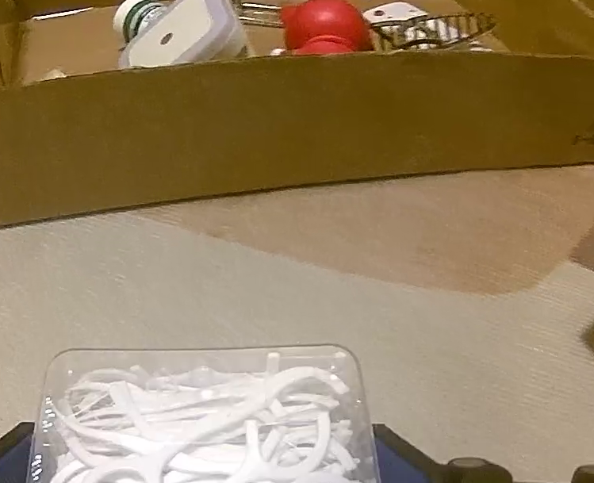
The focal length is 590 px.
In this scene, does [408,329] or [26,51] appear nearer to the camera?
[408,329]

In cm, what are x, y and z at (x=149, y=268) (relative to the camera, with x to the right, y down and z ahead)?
(-5.3, 1.0, 21.0)

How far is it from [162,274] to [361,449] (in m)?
0.11

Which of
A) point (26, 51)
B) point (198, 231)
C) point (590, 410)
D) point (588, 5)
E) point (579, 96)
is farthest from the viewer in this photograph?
point (588, 5)

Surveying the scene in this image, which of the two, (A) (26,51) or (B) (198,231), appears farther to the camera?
(A) (26,51)

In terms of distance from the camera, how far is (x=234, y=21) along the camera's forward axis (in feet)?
0.79

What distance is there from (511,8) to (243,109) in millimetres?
256

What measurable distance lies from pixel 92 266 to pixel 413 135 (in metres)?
0.14

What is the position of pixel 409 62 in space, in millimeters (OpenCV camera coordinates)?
(44, -67, 213)

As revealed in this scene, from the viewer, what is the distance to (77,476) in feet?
0.38

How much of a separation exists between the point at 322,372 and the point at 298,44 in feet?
0.65

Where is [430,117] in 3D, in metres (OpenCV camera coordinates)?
(0.056, -0.051, 0.237)

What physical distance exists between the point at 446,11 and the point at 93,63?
25.6 cm

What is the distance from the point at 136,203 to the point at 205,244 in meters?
0.03

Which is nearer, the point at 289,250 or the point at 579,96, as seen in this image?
the point at 289,250

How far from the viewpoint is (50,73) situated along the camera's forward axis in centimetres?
29.6

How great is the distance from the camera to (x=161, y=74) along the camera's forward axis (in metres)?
0.19

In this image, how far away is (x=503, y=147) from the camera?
0.26 m

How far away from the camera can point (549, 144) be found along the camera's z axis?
0.27 metres

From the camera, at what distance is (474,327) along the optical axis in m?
0.21

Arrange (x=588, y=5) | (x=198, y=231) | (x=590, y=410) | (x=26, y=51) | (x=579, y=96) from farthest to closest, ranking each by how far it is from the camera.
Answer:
1. (x=588, y=5)
2. (x=26, y=51)
3. (x=579, y=96)
4. (x=198, y=231)
5. (x=590, y=410)

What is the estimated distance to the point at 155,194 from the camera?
0.746 ft

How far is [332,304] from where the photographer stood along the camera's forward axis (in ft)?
0.68
